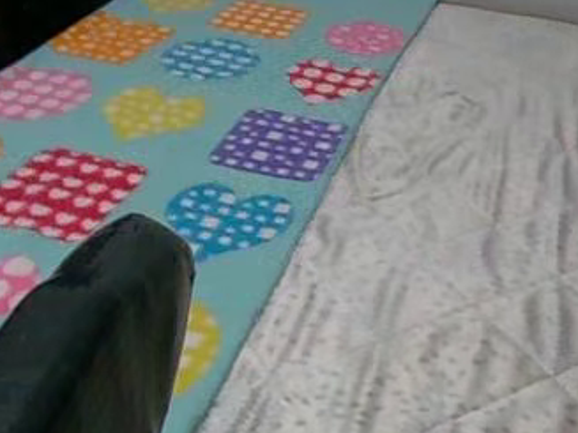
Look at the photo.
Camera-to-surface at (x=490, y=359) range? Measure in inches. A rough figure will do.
23
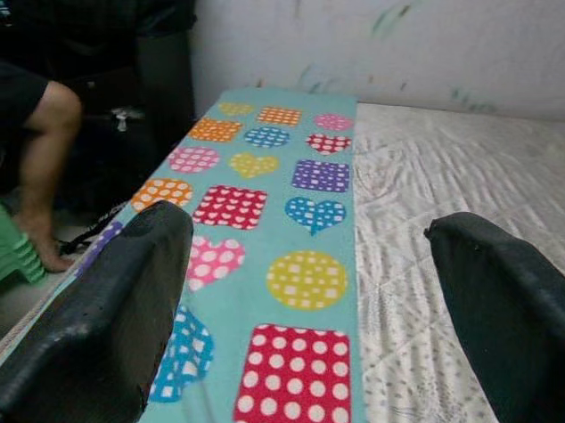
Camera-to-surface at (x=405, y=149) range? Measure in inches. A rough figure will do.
41
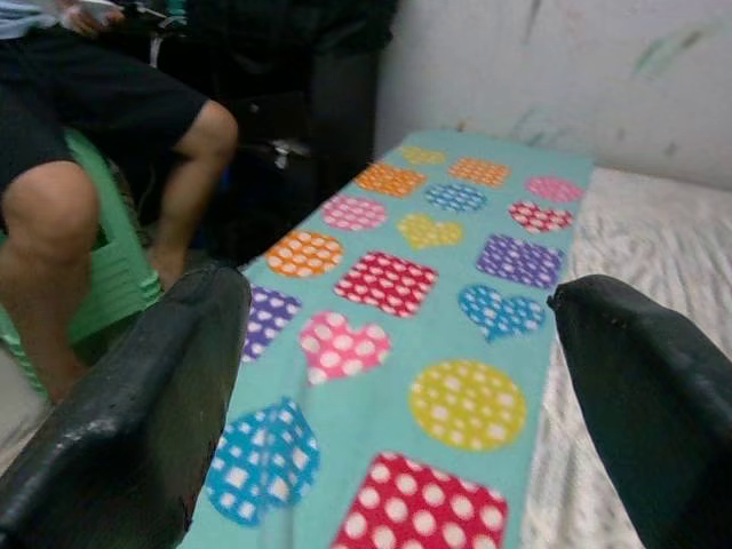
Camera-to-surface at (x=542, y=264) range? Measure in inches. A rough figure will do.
32
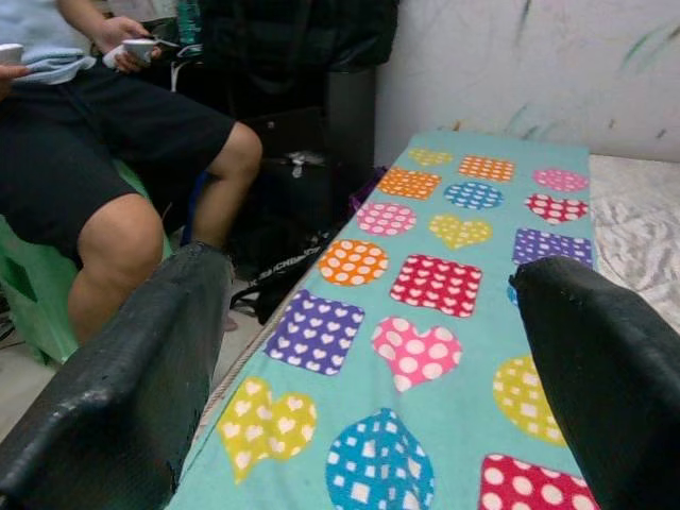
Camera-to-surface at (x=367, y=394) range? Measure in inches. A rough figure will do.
22
